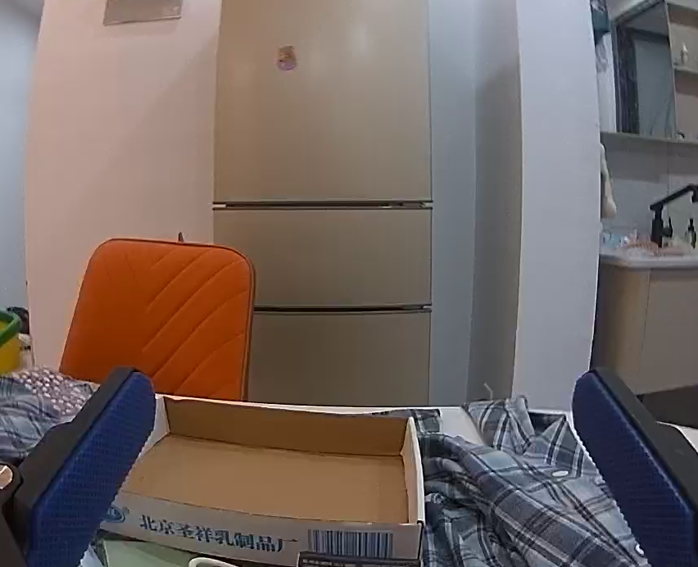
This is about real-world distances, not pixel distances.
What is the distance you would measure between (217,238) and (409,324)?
0.51 meters

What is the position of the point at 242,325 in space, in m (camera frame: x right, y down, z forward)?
(-0.133, 0.054, 0.617)

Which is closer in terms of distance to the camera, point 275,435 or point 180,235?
point 275,435

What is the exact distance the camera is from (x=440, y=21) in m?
1.60

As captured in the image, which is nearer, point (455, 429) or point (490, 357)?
point (455, 429)

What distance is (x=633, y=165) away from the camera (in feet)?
5.48

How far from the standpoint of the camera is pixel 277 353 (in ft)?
4.01

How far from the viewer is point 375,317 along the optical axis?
1.21 m

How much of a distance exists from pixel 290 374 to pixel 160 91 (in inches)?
43.67

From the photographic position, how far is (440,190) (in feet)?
5.55

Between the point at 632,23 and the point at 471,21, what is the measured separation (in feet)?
2.26

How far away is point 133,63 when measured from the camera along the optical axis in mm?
1593

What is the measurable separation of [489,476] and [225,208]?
3.184ft

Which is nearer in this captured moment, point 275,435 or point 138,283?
point 275,435

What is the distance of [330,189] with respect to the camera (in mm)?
1165

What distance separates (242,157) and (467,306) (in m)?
0.98

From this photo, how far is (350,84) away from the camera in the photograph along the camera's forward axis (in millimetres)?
1131

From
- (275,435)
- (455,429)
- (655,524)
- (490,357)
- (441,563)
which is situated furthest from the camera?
(490,357)

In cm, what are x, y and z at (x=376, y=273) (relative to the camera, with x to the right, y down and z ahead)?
(6.5, -2.4, 119.5)

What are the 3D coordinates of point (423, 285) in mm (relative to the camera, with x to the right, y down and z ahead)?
(178, 6, 1203)

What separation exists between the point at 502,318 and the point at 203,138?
1146 mm

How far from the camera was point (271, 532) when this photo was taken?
10.77 inches

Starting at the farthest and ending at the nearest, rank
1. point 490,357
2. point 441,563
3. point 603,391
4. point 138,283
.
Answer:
point 490,357 → point 138,283 → point 441,563 → point 603,391
